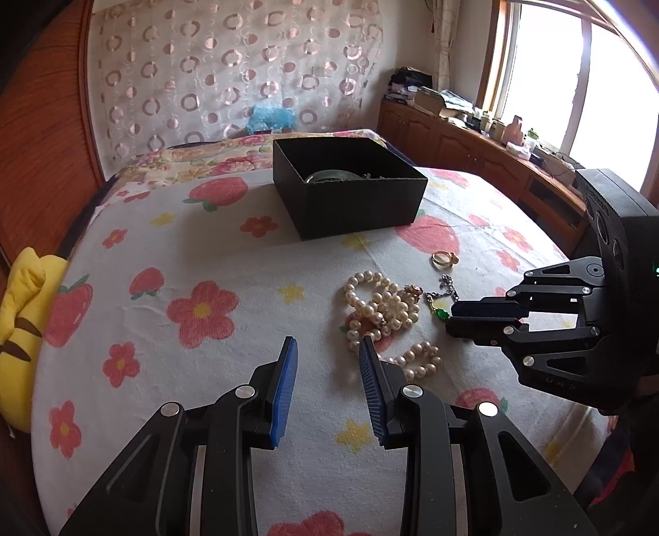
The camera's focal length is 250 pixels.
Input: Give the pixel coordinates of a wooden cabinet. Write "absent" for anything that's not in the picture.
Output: column 473, row 139
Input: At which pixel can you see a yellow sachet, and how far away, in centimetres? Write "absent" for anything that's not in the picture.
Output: absent
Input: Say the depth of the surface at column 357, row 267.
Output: 20.8 cm
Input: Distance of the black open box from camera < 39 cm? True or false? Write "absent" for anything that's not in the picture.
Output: true
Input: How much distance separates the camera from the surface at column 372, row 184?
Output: 20.3 cm
